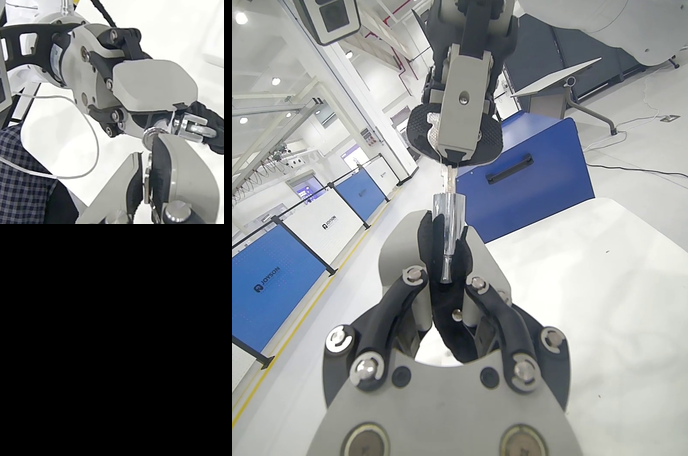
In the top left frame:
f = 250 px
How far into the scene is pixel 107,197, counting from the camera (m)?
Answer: 0.100
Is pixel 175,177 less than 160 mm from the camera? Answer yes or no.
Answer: yes
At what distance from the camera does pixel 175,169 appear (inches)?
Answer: 3.8
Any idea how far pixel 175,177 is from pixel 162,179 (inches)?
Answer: 0.4
